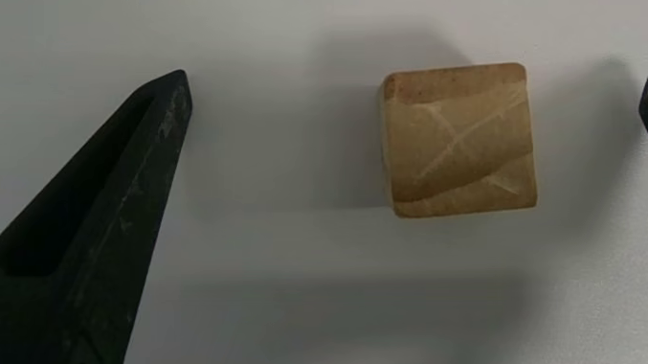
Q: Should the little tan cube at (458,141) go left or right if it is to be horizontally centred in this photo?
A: left
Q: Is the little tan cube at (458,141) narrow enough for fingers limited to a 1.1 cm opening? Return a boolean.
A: false
